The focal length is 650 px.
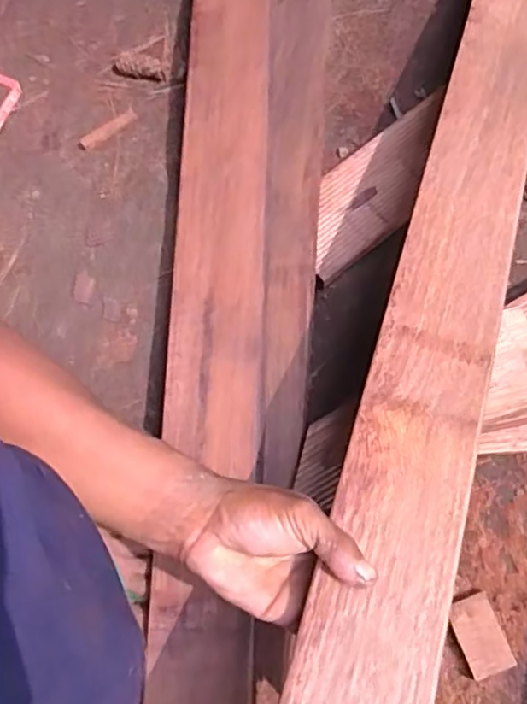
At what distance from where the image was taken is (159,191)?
2.290ft

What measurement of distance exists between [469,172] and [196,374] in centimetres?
29.5

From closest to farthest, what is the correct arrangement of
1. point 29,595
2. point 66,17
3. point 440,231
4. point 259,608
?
1. point 29,595
2. point 259,608
3. point 440,231
4. point 66,17

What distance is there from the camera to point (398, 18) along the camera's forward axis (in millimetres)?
763

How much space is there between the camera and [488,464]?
0.572 metres

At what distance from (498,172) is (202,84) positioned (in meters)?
0.314

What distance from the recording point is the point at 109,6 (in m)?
0.813

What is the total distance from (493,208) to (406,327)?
145 millimetres

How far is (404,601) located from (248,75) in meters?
0.528

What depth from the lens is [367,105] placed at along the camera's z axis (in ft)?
2.406

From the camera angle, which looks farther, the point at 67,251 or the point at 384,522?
the point at 67,251

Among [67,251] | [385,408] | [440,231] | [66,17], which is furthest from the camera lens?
[66,17]

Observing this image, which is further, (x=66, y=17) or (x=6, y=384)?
(x=66, y=17)

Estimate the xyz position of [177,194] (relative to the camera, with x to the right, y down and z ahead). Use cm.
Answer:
(-8.2, -15.1, 66.9)

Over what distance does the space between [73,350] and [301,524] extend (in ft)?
1.111

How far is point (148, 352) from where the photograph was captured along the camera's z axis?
63.6cm

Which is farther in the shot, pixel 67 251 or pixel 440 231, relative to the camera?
pixel 67 251

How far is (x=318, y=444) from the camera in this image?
0.538m

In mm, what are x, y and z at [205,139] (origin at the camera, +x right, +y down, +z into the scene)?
(-54, -204, 670)

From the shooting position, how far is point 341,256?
2.113 ft

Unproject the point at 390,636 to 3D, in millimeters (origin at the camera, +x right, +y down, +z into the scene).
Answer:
(76, 171, 368)

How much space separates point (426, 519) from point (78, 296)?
0.404 m

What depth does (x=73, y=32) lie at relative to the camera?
0.810m
